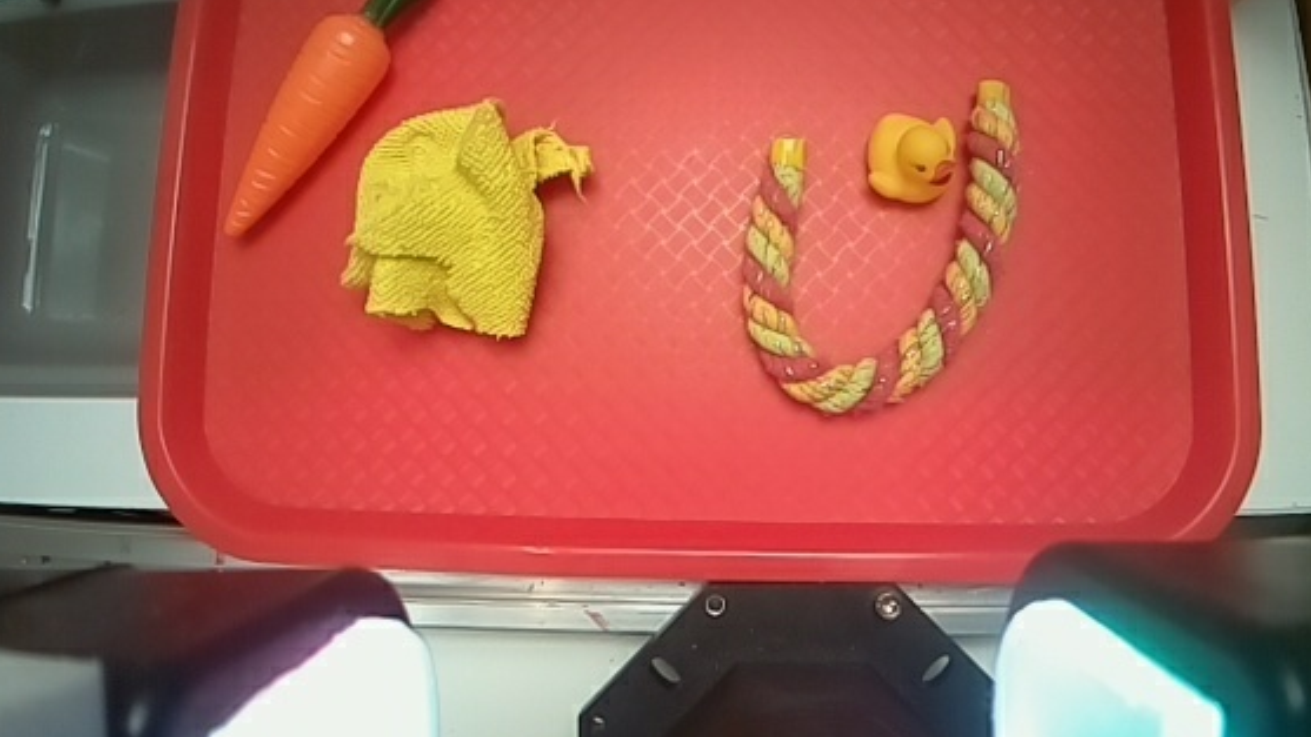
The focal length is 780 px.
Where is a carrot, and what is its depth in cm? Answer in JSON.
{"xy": [311, 114], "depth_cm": 28.0}
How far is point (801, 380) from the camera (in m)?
0.283
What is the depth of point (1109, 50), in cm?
29.9
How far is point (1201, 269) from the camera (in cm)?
28.9
